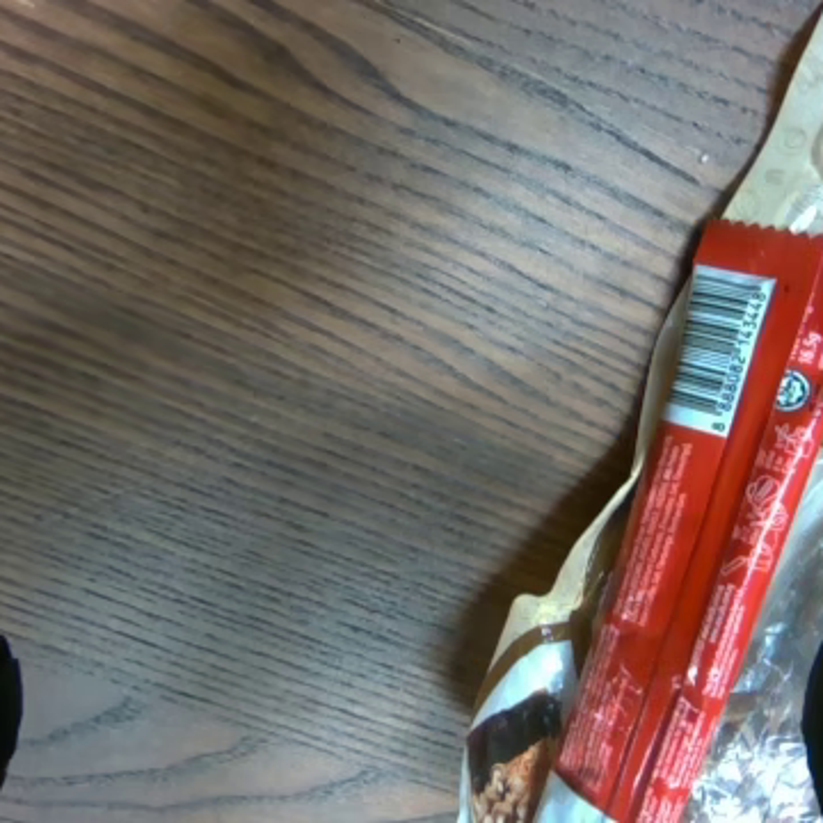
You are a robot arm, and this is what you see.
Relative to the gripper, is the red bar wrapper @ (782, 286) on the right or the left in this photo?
right
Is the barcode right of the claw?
Yes
